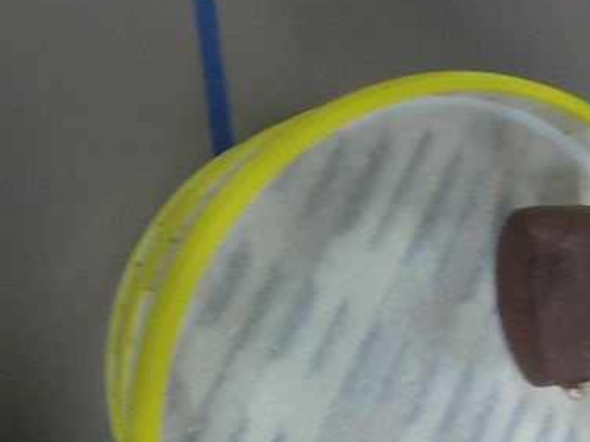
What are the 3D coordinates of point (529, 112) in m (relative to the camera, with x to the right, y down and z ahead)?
(0.086, -0.040, 0.260)

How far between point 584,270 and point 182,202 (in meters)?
0.15

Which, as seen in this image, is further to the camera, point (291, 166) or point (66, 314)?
point (66, 314)

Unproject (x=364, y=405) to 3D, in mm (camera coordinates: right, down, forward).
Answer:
(25, 65, 258)

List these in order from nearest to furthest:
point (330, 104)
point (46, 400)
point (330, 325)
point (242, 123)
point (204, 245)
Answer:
point (204, 245), point (330, 104), point (330, 325), point (46, 400), point (242, 123)

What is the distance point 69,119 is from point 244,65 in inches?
3.10

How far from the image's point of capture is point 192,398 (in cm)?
23.6

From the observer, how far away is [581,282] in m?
0.25

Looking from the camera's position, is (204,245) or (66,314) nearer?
(204,245)

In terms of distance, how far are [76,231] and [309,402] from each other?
0.13 metres

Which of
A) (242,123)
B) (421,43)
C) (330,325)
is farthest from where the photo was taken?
(421,43)

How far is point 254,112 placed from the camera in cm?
33.3

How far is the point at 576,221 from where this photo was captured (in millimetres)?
254

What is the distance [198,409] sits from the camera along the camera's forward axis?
9.32 inches

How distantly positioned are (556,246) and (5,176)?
21.7 centimetres

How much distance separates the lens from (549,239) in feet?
0.82

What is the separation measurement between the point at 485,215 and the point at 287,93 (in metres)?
0.12

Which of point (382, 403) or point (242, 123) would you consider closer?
point (382, 403)

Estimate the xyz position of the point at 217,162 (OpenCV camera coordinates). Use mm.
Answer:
(-33, -25, 313)

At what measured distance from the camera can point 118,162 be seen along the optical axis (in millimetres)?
316

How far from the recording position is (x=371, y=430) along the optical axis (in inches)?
10.16

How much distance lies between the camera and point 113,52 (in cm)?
31.5

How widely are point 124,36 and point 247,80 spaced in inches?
2.18
